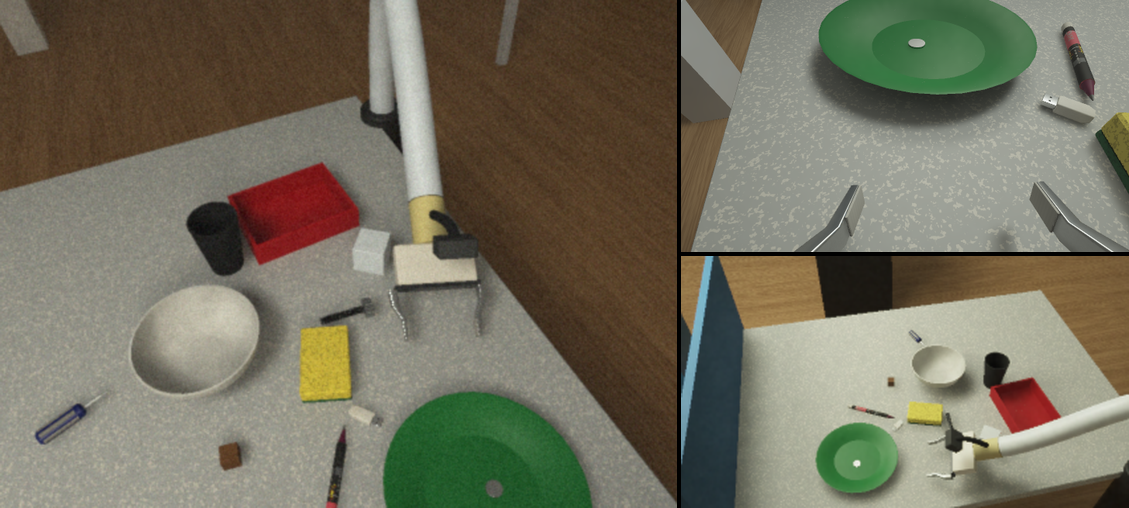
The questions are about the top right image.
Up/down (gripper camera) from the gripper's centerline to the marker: up
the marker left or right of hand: right
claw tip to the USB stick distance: 5.4 in
